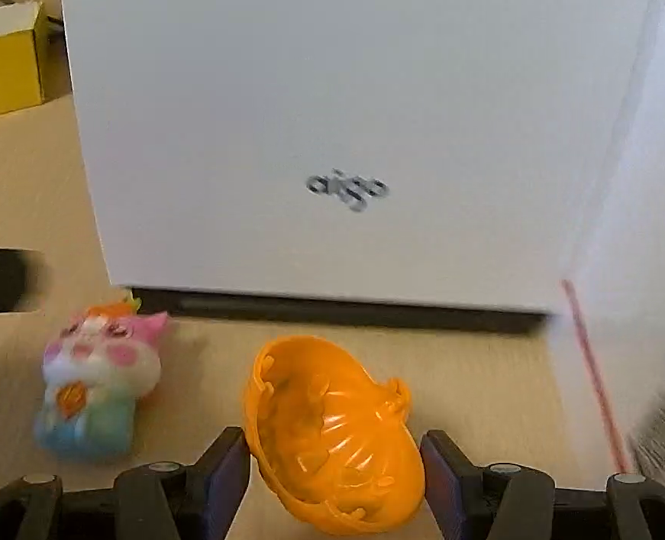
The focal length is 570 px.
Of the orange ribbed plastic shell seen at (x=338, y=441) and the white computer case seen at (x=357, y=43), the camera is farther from the white computer case.
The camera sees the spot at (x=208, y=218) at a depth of 199 mm.
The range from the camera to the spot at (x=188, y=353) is 208 mm.
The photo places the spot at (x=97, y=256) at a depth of 260 mm.
